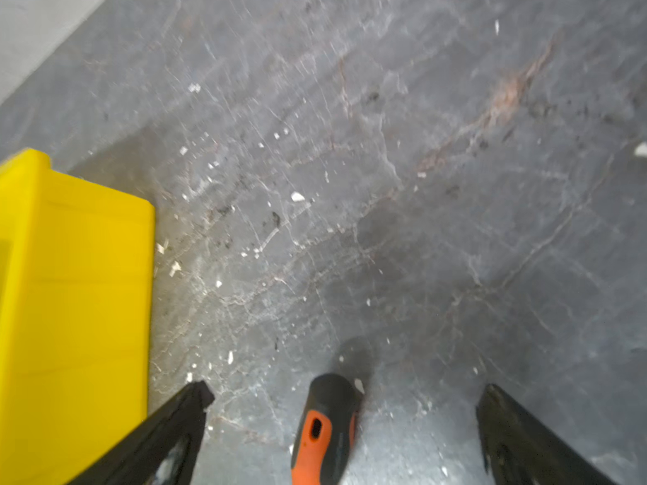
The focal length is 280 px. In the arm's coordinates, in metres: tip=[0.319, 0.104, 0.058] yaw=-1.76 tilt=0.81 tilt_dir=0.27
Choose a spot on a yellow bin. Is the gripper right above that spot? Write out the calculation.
Yellow bin: pixel (57, 237)
Spot straight below the gripper: (383, 367)
Gap right in the image ≈ -0.173 m
Gap up in the image ≈ 0.064 m
Image right, in the arm's axes = (cos(yaw), sin(yaw)) = (cos(-1.76), sin(-1.76)) = (-0.188, -0.982)
Image up, in the arm's axes = (-sin(yaw), cos(yaw)) = (0.982, -0.188)
Move = gap right × image right + gap up × image up = -0.173 × (-0.188, -0.982) + 0.064 × (0.982, -0.188) = (0.095, 0.158) m
New position = tip + move = (0.319, 0.104) + (0.095, 0.158) = (0.414, 0.262) m
Distance to move = √(0.095² + 0.158²) = 0.184 m
Lined up (within 0.02 m)? 0.184 ≥ 0.02, so no
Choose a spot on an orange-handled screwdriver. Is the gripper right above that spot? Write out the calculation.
Orange-handled screwdriver: pixel (324, 435)
Spot straight below the gripper: (383, 367)
Gap right in the image ≈ -0.017 m
Gap up in the image ≈ -0.021 m
Image right, in the arm's axes = (cos(yaw), sin(yaw)) = (cos(-1.76), sin(-1.76)) = (-0.188, -0.982)
Image up, in the arm's axes = (-sin(yaw), cos(yaw)) = (0.982, -0.188)
Move = gap right × image right + gap up × image up = -0.017 × (-0.188, -0.982) + (-0.021) × (0.982, -0.188) = (-0.017, 0.021) m
New position = tip + move = (0.319, 0.104) + (-0.017, 0.021) = (0.302, 0.125) m
Distance to move = √((-0.017)² + 0.021²) = 0.027 m
Lined up (within 0.02 m)? 0.027 ≥ 0.02, so no
